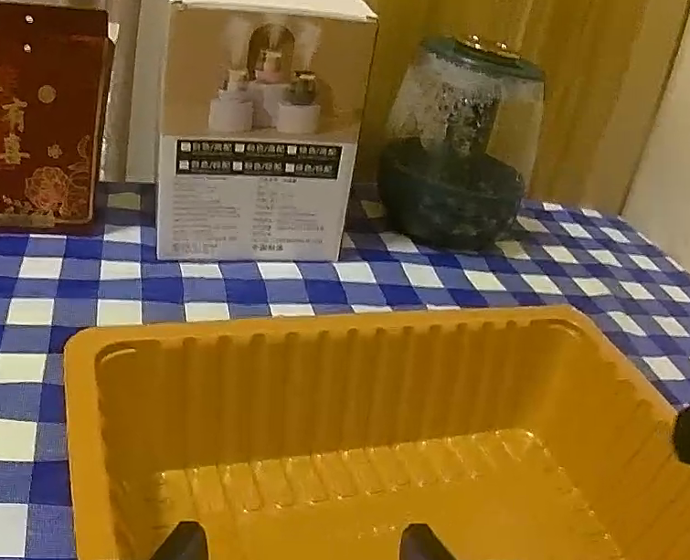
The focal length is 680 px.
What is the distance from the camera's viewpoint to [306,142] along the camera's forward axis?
45.2 cm

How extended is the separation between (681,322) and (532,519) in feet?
1.066

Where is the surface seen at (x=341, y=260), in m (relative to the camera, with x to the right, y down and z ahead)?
(-0.003, -0.015, 0.511)

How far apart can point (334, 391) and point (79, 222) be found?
0.255 meters

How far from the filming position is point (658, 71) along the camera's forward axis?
678 millimetres

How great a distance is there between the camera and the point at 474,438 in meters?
0.361

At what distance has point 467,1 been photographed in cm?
58.0

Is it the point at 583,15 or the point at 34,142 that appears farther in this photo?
the point at 583,15

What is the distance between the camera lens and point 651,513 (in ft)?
0.966

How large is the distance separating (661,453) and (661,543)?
0.043 meters

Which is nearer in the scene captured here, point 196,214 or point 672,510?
point 672,510

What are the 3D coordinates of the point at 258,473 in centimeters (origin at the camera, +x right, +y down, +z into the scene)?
(-4.1, 9.1, 31.1)

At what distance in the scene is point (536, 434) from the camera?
37.0 cm

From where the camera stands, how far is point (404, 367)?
1.092 feet

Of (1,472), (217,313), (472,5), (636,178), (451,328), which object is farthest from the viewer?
(636,178)

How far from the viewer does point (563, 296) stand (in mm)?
538

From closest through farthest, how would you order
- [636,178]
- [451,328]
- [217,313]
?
[451,328] → [217,313] → [636,178]

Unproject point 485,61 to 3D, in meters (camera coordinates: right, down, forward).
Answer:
(0.108, -0.169, 0.499)

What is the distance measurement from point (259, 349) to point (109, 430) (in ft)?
0.261

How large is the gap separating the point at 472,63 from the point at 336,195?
0.148m

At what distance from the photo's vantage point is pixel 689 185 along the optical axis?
0.670 m

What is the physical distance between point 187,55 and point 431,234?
0.248 meters

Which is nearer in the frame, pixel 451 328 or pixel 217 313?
pixel 451 328
